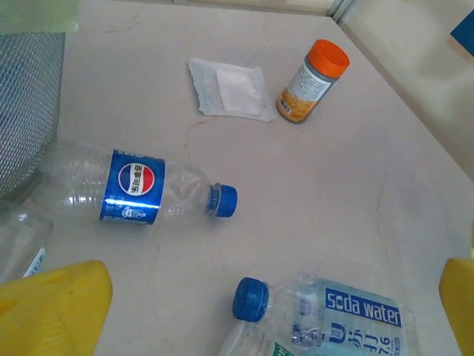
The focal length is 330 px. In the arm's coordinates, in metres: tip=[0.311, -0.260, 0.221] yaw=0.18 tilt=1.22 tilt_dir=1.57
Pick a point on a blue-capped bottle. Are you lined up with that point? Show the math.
Blue-capped bottle: pixel (94, 183)
Spot straight below the gripper: below the image
Gap right in the image ≈ -0.074 m
Gap up in the image ≈ 0.108 m
Image right, in the arm's axes = (cos(yaw), sin(yaw)) = (cos(0.18), sin(0.18)) = (0.984, 0.179)
Image up, in the arm's axes = (-sin(yaw), cos(yaw)) = (-0.179, 0.984)
Move = gap right * image right + gap up * image up = -0.074 * (0.984, 0.179) + 0.108 * (-0.179, 0.984) = (-0.092, 0.093) m
Goal = tip + move = (0.311, -0.260) + (-0.092, 0.093) = (0.219, -0.167) m
Distance to move = sqrt((-0.092)^2 + 0.093^2) = 0.131 m
Lined up (within 0.02 m)? 0.131 >= 0.02, so no
